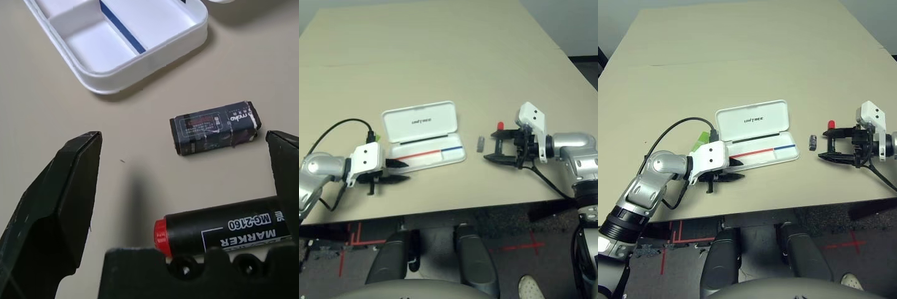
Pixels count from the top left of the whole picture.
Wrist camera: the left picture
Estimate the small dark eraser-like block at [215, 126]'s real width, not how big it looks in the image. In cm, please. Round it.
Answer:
2 cm
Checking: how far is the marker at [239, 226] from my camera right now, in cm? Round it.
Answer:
11 cm
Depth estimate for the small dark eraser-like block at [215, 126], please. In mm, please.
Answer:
137 mm
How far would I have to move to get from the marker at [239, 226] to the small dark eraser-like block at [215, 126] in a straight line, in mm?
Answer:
46 mm
